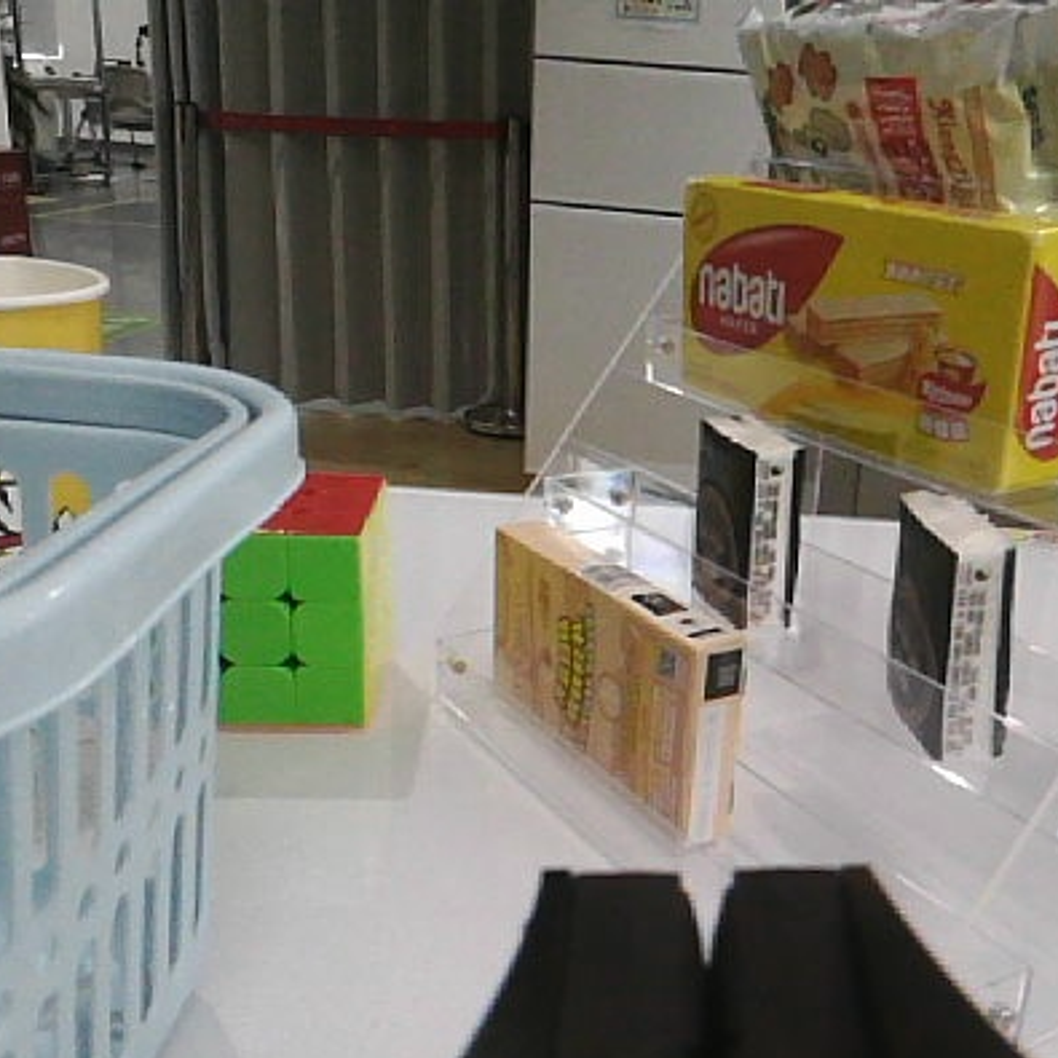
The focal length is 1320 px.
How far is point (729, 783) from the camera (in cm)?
49.7
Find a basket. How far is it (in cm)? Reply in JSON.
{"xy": [49, 427], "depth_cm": 37.7}
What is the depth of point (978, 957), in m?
0.45
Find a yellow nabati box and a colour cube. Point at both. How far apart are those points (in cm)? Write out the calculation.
Yellow nabati box: at (893, 295), depth: about 48.5 cm
Colour cube: at (304, 601), depth: about 55.3 cm
Difference in the image plane: about 26.1 cm
Depth difference = 55.3 - 48.5 = 6.8 cm
Distance = sqrt(difference in the image plane^2 + depth difference^2) = sqrt(26.1^2 + 6.8^2) = 27.0 cm
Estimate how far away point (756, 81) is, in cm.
57.7
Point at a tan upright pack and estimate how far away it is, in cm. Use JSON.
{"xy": [625, 673], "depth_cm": 51.0}
